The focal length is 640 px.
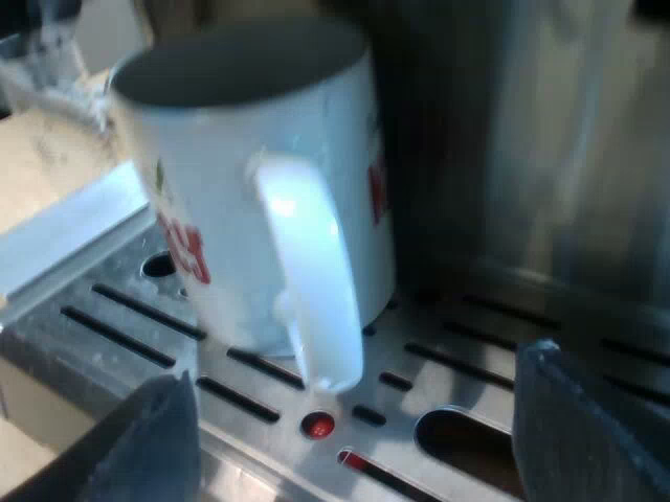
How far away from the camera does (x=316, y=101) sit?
6.82 inches

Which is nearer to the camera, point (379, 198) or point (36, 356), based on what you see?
point (379, 198)

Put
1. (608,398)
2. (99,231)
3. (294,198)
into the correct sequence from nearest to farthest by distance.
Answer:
(608,398) < (294,198) < (99,231)

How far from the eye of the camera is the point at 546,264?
229mm

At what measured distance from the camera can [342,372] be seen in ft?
0.56

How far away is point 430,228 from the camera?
9.81 inches

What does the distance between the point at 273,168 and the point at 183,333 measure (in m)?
0.10

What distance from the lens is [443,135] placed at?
0.724ft

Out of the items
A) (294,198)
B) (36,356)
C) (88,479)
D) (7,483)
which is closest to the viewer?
(88,479)

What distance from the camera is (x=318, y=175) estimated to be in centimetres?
16.3

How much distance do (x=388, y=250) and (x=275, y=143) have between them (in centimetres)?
7.2

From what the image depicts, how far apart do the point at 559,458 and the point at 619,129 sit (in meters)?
0.12

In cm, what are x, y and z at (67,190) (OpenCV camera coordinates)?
(-17.2, -4.4, 39.9)

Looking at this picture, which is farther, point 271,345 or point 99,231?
point 99,231

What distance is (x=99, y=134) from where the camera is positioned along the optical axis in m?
0.39

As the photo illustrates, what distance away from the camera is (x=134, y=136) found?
181mm

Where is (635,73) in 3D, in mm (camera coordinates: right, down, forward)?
(78, -51, 174)

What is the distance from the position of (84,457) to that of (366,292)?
15.0 cm

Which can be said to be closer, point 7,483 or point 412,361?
point 412,361

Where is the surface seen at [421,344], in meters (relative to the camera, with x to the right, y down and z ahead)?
(0.026, 0.028, 0.220)

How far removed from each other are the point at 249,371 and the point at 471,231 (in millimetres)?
96

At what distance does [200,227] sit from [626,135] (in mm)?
127

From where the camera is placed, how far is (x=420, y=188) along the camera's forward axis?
0.24 metres
